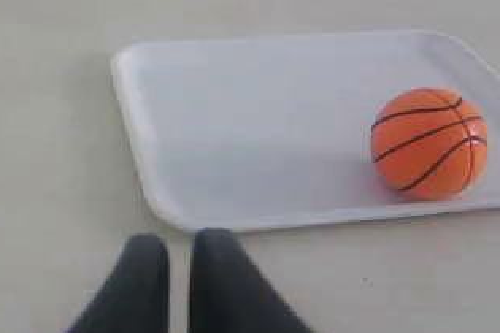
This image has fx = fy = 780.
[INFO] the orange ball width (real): 0.058 metres
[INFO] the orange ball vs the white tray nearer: the orange ball
